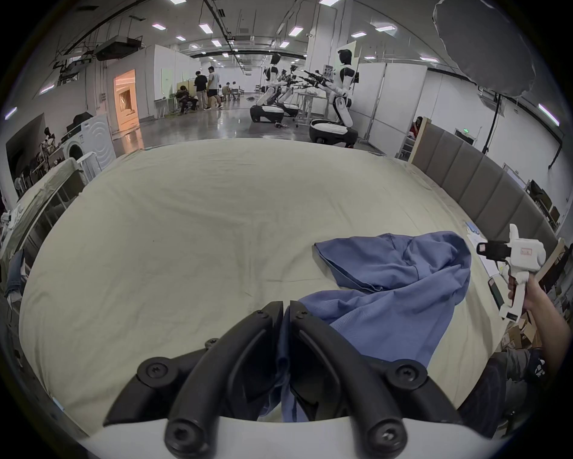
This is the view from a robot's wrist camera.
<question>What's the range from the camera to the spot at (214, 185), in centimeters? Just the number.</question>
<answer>44.5</answer>
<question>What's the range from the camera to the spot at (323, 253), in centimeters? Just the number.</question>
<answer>30.5</answer>
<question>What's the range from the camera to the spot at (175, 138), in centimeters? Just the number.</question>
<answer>240.5</answer>
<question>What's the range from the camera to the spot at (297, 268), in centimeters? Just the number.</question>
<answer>28.6</answer>
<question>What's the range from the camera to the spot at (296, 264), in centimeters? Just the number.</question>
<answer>29.2</answer>
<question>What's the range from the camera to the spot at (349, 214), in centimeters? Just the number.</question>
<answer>41.6</answer>
